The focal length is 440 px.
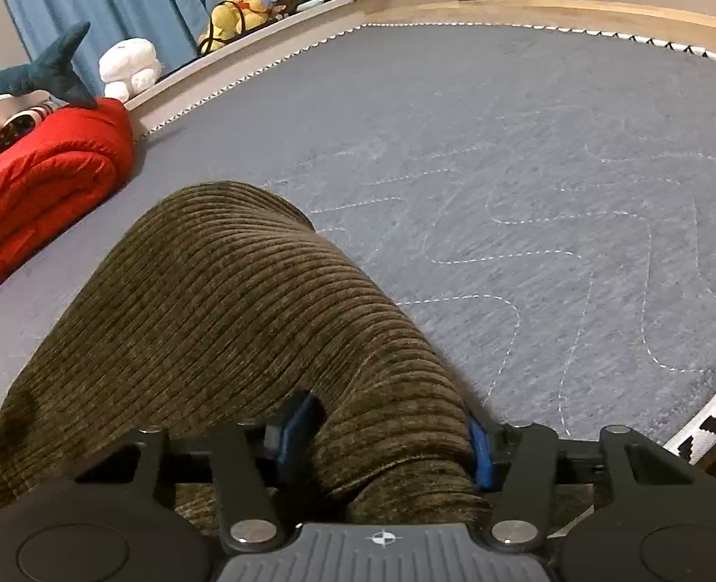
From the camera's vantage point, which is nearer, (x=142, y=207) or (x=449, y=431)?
(x=449, y=431)

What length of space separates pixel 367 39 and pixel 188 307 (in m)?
1.115

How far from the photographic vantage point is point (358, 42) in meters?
1.072

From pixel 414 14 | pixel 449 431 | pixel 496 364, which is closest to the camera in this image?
pixel 449 431

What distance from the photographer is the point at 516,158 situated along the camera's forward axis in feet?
1.061

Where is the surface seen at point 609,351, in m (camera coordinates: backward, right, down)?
(-0.174, 0.112, 0.027)

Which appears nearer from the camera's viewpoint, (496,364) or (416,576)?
(416,576)

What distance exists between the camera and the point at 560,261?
22.6 centimetres

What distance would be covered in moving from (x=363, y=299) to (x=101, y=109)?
1.146 m

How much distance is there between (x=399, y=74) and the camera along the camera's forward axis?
0.654 metres

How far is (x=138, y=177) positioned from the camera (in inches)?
33.99

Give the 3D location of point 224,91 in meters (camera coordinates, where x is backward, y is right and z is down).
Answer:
(-1.309, -0.448, -0.654)

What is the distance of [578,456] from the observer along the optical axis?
0.260 ft

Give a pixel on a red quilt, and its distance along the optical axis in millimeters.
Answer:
(35, 197), 787 millimeters

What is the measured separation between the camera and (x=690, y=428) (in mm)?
131

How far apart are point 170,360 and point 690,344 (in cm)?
23.1

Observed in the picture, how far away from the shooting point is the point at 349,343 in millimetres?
144

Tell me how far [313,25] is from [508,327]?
4.699ft
